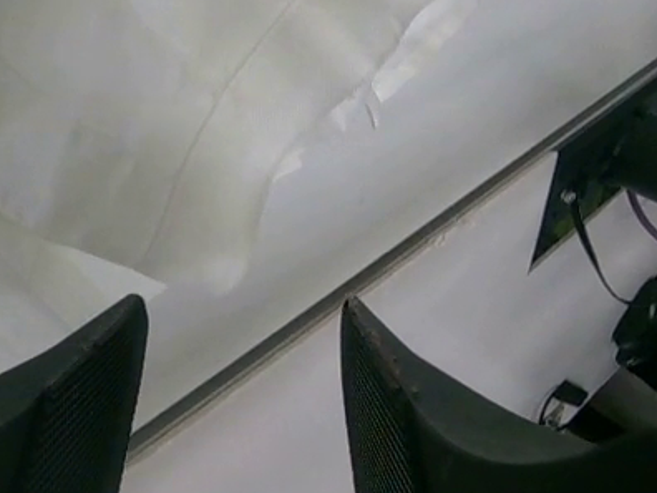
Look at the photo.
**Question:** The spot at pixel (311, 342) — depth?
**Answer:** 38 centimeters

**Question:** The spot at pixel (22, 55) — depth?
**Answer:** 19 centimeters

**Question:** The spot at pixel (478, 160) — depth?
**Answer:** 43 centimeters

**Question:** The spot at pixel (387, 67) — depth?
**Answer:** 32 centimeters

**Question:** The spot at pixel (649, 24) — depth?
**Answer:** 51 centimeters

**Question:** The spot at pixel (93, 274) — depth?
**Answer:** 25 centimeters

